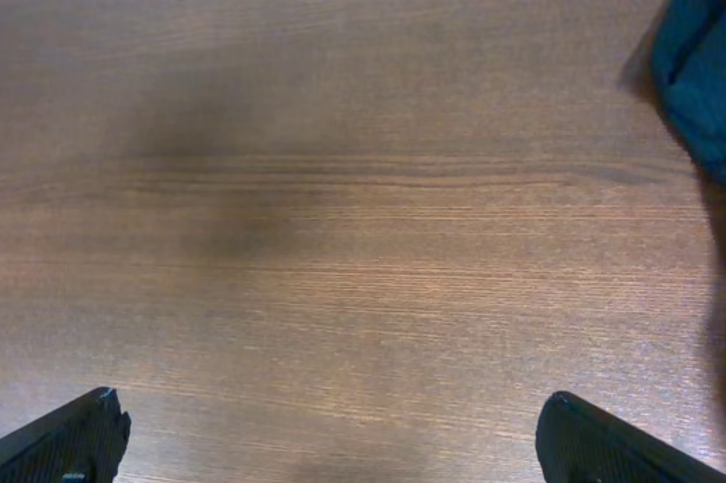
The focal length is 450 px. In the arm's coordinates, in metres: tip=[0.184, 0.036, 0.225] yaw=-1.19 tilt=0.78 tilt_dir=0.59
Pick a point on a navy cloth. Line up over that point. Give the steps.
Navy cloth: pixel (715, 54)
Spot straight below the gripper: (400, 408)
Offset right in the image ≈ 0.230 m
Offset up in the image ≈ 0.235 m
Image right, in the arm's axes = (cos(yaw), sin(yaw)) = (cos(-1.19), sin(-1.19)) = (0.372, -0.928)
Image up, in the arm's axes = (-sin(yaw), cos(yaw)) = (0.928, 0.372)
Move = offset right × image right + offset up × image up = 0.230 × (0.372, -0.928) + 0.235 × (0.928, 0.372) = (0.304, -0.126) m
Goal = tip + move = (0.184, 0.036) + (0.304, -0.126) = (0.488, -0.090) m
Length of the move = √(0.304² + (-0.126)²) = 0.329 m
Lined up before the move (within 0.02 m)? 0.329 ≥ 0.02, so no
